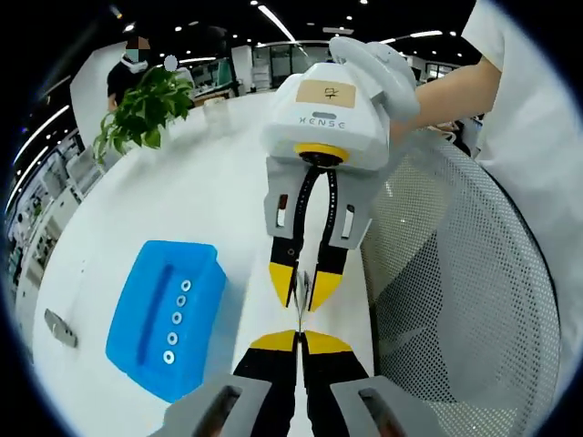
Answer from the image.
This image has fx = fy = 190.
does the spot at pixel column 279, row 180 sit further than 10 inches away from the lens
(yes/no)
no
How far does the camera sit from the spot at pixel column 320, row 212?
11 inches
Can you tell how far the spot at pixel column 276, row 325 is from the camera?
7 inches
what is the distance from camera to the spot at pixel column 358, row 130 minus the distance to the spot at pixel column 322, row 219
-8 inches
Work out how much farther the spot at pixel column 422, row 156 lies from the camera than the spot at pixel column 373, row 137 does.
5 inches
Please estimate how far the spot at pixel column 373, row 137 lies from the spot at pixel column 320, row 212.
9 inches
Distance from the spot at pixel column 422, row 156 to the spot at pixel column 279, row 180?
8 inches
